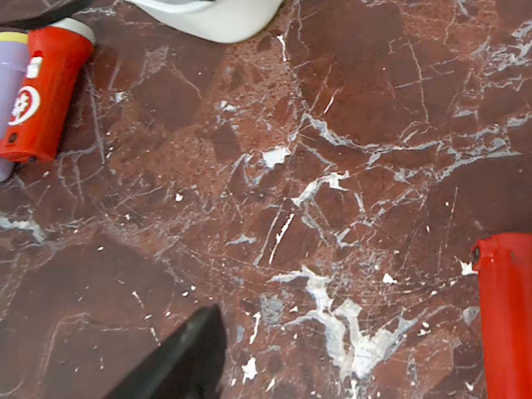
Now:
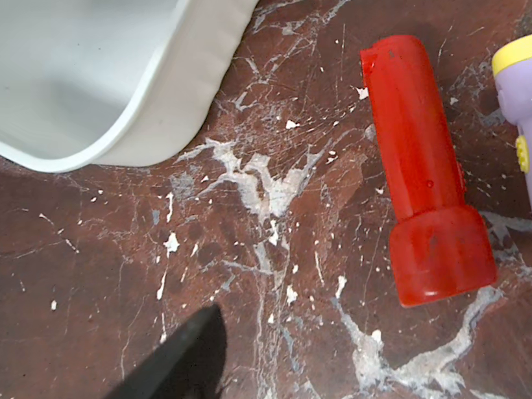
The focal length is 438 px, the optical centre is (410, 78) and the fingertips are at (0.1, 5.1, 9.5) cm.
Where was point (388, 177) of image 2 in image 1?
[487, 385]
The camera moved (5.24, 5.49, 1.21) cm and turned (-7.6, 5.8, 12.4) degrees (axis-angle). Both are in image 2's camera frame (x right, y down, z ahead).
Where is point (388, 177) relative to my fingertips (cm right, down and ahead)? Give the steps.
Same point in image 1: (487, 385)
Lens distortion: small, but non-square pixels can throw off triangulation
Estimated depth ≈ 21.3 cm
Right of the camera ≈ -1.0 cm
Down from the camera ≈ 4.5 cm
From the fingertips = (right, down, depth) - fingertips = (-1.0, 4.5, 21.3) - (0.1, 5.1, 9.5) = (-1.1, -0.6, 11.8) cm
Is that point where the fingertips would close? no
